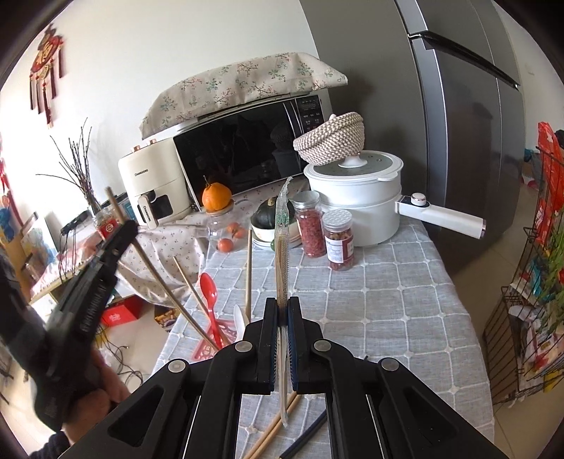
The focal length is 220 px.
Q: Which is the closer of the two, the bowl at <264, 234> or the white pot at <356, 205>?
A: The white pot.
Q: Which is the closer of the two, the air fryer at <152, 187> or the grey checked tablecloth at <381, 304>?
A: The grey checked tablecloth.
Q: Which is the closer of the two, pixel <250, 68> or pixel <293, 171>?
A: Pixel <250, 68>.
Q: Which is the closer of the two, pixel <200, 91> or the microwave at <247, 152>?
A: Pixel <200, 91>.
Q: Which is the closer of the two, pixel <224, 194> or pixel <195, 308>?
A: Pixel <195, 308>.
